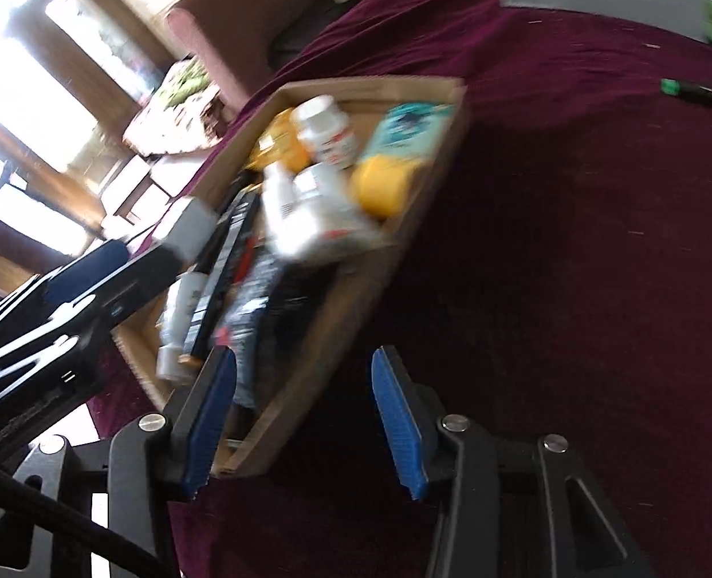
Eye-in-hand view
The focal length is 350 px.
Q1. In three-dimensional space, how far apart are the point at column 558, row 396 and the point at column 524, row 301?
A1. 2.1 inches

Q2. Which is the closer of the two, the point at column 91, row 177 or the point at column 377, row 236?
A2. the point at column 377, row 236

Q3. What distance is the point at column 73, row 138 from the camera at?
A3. 77.3 inches

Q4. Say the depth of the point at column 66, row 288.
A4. 5.6 inches

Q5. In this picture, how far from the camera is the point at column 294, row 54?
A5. 42.6 inches

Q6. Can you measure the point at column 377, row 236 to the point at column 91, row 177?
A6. 122.1 inches

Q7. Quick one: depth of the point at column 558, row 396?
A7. 5.8 inches

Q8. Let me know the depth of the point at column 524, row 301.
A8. 6.9 inches

